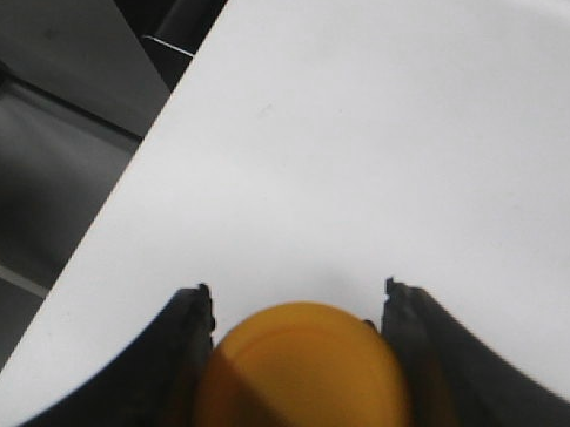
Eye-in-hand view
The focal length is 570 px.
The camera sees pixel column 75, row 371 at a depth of 18 cm.
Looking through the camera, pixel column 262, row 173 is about 19 cm away.
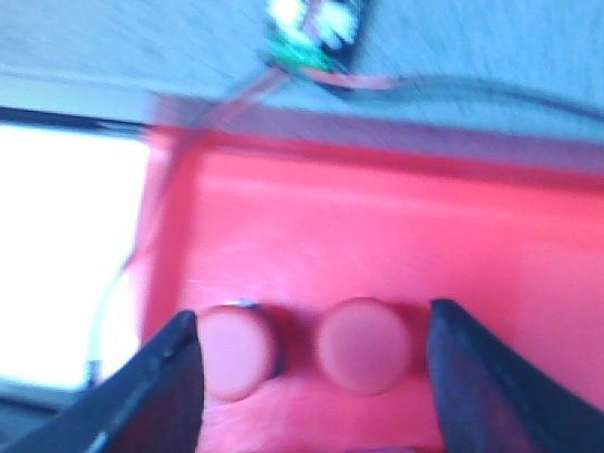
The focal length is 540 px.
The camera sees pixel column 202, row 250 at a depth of 30 cm.
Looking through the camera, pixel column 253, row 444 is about 29 cm away.
